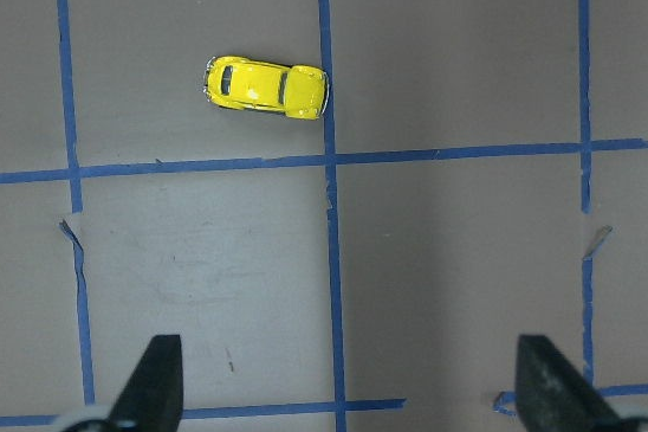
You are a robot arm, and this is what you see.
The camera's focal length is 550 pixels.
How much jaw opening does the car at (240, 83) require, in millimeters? roughly 41 millimeters
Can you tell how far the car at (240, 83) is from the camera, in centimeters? roughly 47.7 centimeters
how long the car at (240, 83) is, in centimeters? roughly 11.2 centimeters
